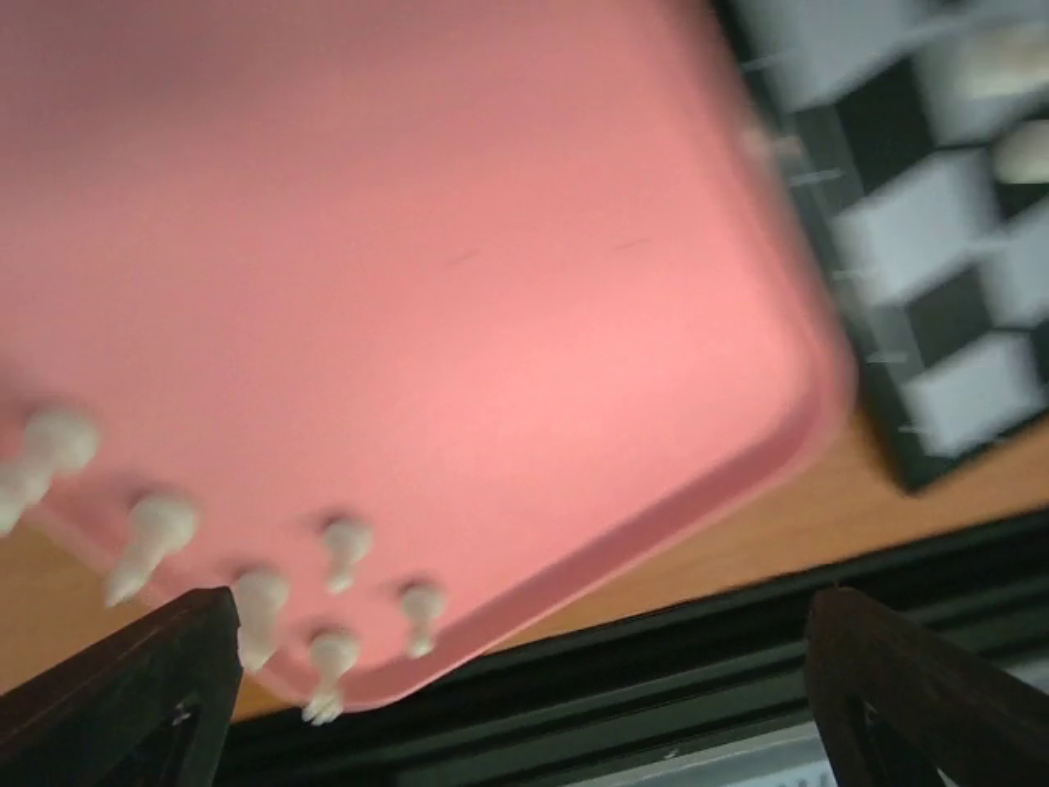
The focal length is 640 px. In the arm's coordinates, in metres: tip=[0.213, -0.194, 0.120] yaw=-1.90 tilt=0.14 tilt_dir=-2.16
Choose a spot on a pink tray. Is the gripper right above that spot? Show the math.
Pink tray: at (449, 274)
Spot straight below the gripper: (473, 350)
Gap right in the image ≈ -0.006 m
Gap up in the image ≈ 0.023 m
Image right, in the arm's axes = (cos(yaw), sin(yaw)) = (cos(-1.90), sin(-1.90)) = (-0.323, -0.946)
Image up, in the arm's axes = (-sin(yaw), cos(yaw)) = (0.946, -0.323)
Move = gap right × image right + gap up × image up = -0.006 × (-0.323, -0.946) + 0.023 × (0.946, -0.323) = (0.024, -0.002) m
Target = tip + move = (0.213, -0.194) + (0.024, -0.002) = (0.237, -0.196) m
Distance to move = √(0.024² + (-0.002)²) = 0.024 m
Lined up (within 0.02 m)? 0.024 ≥ 0.02, so no
